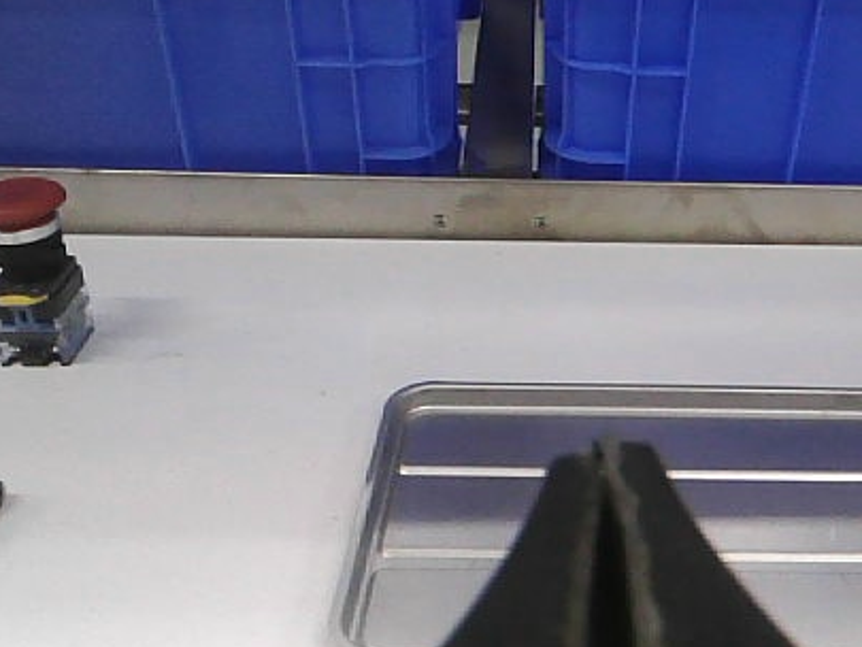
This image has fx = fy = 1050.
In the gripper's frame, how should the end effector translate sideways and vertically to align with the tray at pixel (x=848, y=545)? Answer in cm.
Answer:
right: 9.0 centimetres; down: 16.5 centimetres
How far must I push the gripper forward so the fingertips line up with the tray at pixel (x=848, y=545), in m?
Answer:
about 0.220 metres
